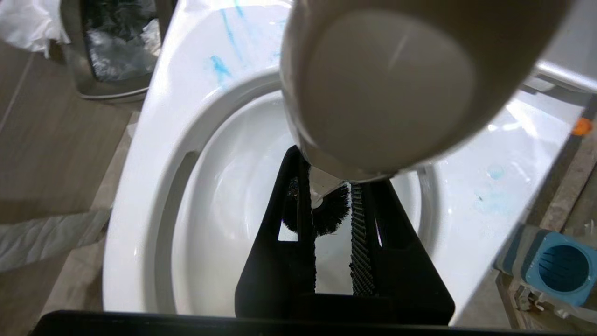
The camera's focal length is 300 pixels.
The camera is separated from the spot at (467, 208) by 29 centimetres.
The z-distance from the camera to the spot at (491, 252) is 28 centimetres.
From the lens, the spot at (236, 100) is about 34 centimetres away.
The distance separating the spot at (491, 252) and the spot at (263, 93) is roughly 29 centimetres.
